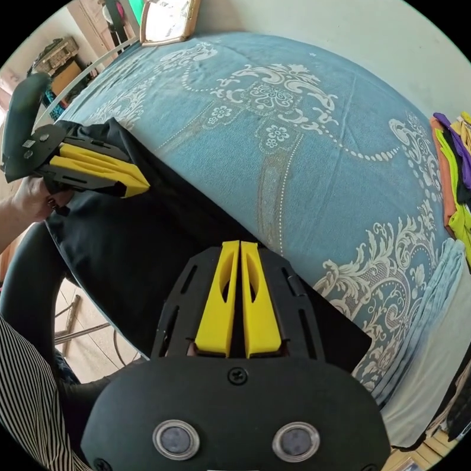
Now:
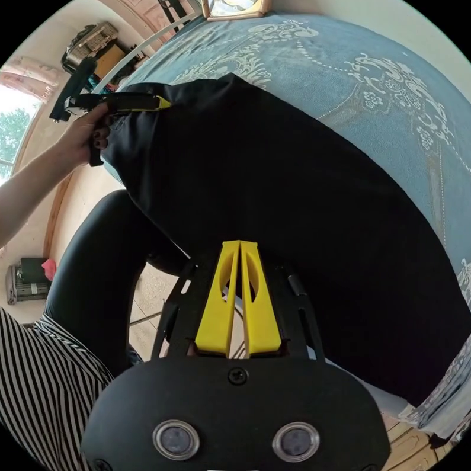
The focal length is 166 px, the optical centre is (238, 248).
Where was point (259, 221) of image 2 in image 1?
[97, 245]
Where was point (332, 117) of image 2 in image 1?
[167, 145]
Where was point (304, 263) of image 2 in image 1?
[119, 276]
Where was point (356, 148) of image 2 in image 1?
[174, 171]
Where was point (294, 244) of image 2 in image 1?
[114, 261]
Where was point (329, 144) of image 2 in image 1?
[151, 173]
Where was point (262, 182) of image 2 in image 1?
[102, 215]
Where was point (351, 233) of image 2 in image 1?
[151, 249]
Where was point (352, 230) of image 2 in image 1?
[151, 247]
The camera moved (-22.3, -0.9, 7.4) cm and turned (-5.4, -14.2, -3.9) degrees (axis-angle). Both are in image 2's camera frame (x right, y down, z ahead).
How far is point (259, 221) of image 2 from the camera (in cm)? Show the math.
Match in image 1: (97, 245)
Lens distortion: too large to triangulate
Depth ~ 22.6 cm
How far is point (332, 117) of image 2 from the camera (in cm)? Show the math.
Match in image 1: (167, 145)
Lens distortion: too large to triangulate
Depth ~ 21.0 cm
